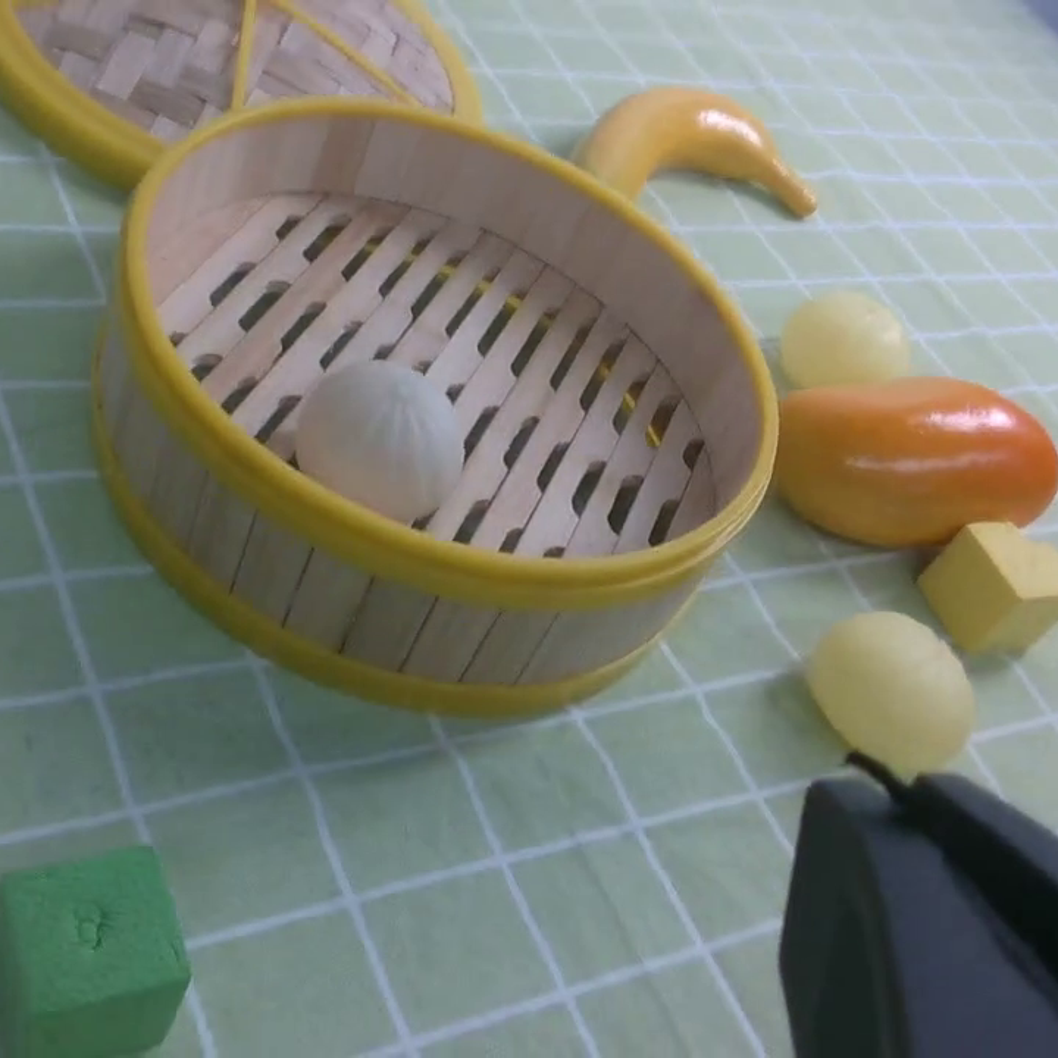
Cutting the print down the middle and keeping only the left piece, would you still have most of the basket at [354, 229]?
yes
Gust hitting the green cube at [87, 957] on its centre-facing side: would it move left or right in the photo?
left
